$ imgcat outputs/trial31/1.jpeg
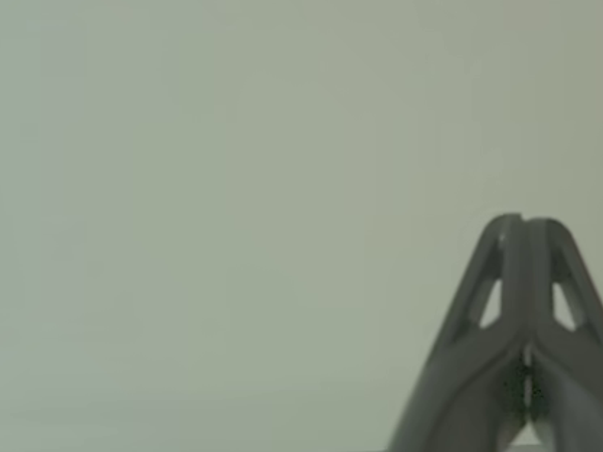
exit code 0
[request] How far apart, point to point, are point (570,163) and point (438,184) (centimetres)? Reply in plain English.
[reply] ~13.2 centimetres
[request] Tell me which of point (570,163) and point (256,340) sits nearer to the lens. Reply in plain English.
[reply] Point (570,163) sits closer.
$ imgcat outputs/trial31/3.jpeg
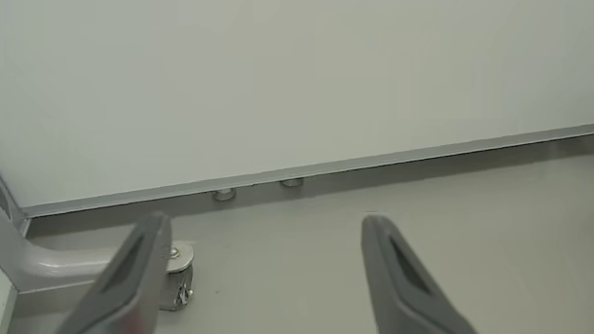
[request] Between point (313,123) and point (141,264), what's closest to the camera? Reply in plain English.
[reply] Point (141,264) is nearer the lens.
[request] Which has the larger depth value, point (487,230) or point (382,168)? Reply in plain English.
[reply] Point (382,168) is the more distant one.
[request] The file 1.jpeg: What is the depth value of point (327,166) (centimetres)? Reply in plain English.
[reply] Approximately 70.1 centimetres.
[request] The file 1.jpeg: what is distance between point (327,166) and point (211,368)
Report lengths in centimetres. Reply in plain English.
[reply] Close to 29.9 centimetres.
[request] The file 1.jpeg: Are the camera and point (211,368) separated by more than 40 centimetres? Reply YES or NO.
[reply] YES
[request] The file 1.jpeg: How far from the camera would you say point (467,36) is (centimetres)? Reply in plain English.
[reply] Its depth is about 60.7 centimetres.
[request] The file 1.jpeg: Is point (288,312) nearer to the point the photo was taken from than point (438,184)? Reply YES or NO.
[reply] NO
